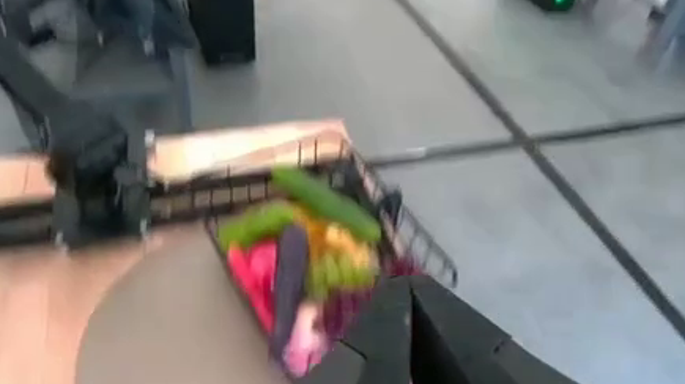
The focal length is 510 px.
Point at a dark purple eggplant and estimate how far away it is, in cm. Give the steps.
Pixel: (292, 244)
Endpoints: (284, 349), (295, 223)
Apparent size = sqrt((295 - 284)^2 + (349 - 223)^2) = 126 px
Physical size: about 14.1 cm
Depth = focal length * physical size / apparent size = 510 * 14.1 / 126 = 57.1 cm
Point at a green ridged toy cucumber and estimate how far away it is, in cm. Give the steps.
Pixel: (309, 189)
Endpoints: (274, 169), (380, 236)
Apparent size = sqrt((380 - 274)^2 + (236 - 169)^2) = 125 px
Physical size: about 16.6 cm
Depth = focal length * physical size / apparent size = 510 * 16.6 / 125 = 67.7 cm
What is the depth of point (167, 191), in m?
0.755
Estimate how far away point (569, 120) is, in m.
2.575
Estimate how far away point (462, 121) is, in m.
2.469
